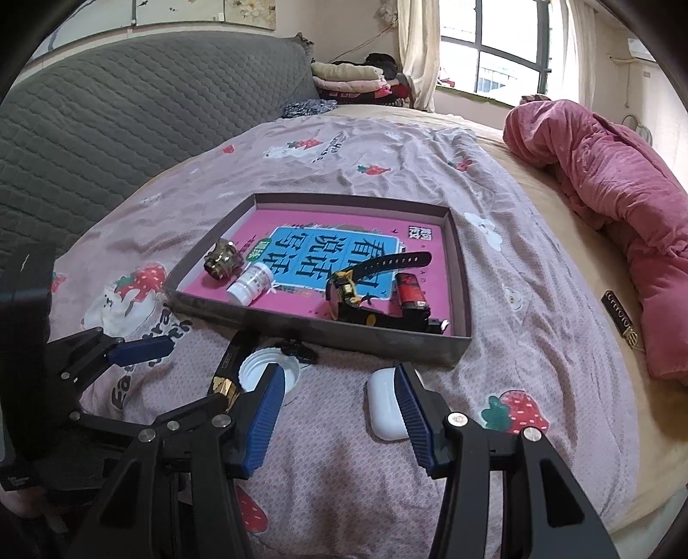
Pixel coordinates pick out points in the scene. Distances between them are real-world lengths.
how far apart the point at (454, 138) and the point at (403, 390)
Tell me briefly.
Around 0.860 meters.
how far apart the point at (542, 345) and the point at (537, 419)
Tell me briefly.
Around 0.089 meters.
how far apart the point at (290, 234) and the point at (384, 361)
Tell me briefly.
Around 0.217 meters.
